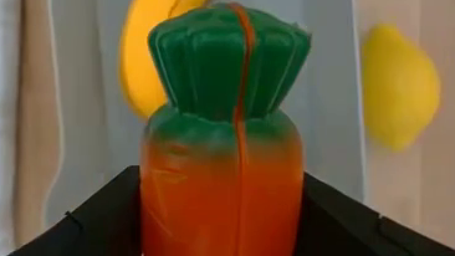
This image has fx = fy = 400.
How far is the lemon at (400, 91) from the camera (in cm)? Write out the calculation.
True size: about 5.8 cm
Edge pixels: (400, 32), (400, 149)
Size in the image = 149 - 32 = 117 px
Distance = focal length * true size / size in the image = 400 * 5.8 / 117 = 19.8 cm
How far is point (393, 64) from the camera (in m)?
0.189
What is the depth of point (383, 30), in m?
0.201
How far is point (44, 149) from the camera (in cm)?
26.2
